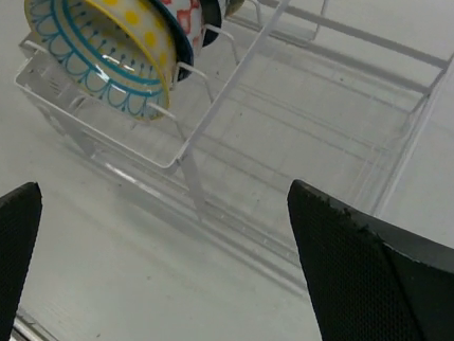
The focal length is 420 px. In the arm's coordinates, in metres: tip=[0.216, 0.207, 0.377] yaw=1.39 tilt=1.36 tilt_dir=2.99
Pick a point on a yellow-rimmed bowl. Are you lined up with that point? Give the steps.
Yellow-rimmed bowl: at (100, 29)
Spot straight below the gripper: (206, 295)
Offset right in the picture ≈ -0.063 m
Offset up in the picture ≈ 0.159 m
Picture right, in the arm's axes = (cos(yaw), sin(yaw)) = (cos(1.39), sin(1.39)) = (0.180, 0.984)
Picture up, in the arm's axes = (-sin(yaw), cos(yaw)) = (-0.984, 0.180)
Move = offset right × picture right + offset up × picture up = -0.063 × (0.180, 0.984) + 0.159 × (-0.984, 0.180) = (-0.168, -0.033) m
Target = tip + move = (0.216, 0.207) + (-0.168, -0.033) = (0.048, 0.174) m
Distance to move = √((-0.168)² + (-0.033)²) = 0.171 m
Lined up (within 0.02 m)? 0.171 ≥ 0.02, so no
